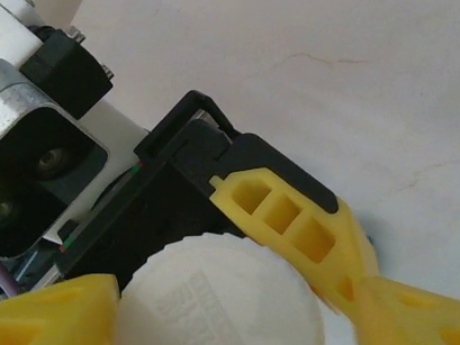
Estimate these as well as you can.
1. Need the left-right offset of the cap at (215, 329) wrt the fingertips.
0.004 meters left
